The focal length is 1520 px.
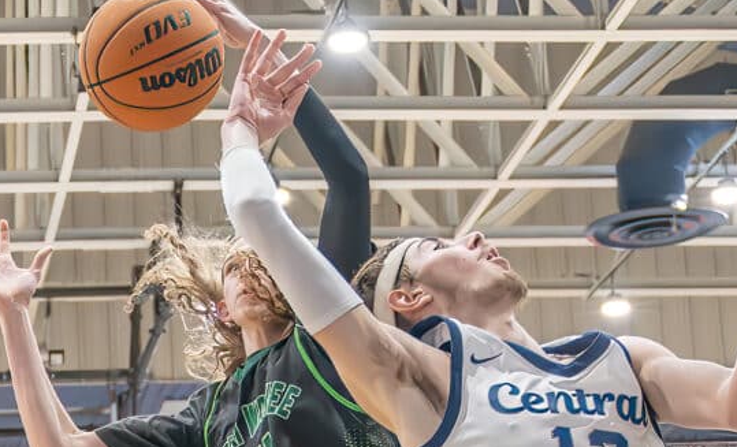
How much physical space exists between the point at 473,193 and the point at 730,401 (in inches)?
517

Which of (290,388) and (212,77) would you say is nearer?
(290,388)

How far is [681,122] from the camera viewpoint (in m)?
11.3

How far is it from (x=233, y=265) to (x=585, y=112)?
7.12 meters

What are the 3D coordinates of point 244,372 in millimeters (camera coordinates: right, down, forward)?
(-320, 383, 3906)

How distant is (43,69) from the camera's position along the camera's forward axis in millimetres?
10750

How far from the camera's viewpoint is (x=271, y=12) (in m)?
14.9

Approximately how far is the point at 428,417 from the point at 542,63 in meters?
8.25

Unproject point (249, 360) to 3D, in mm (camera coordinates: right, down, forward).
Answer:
(-308, 355, 3940)

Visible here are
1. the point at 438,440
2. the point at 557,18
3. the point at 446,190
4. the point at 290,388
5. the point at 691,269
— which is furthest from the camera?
the point at 691,269

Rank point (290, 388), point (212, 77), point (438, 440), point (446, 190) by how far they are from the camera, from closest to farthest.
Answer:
point (438, 440) → point (290, 388) → point (212, 77) → point (446, 190)

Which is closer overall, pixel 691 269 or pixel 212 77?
pixel 212 77

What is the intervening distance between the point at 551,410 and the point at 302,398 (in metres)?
0.96

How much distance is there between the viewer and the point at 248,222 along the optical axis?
9.08ft

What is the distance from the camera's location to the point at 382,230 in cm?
1357

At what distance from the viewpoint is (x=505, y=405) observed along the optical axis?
287 cm

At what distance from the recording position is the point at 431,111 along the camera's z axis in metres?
10.7

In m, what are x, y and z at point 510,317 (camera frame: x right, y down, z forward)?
(0.30, 0.20, 3.18)

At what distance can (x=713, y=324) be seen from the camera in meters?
16.8

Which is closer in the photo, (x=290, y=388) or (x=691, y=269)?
(x=290, y=388)

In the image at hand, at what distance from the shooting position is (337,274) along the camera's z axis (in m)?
2.79

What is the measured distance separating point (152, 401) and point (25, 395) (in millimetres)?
11791

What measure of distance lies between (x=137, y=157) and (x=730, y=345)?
6806mm
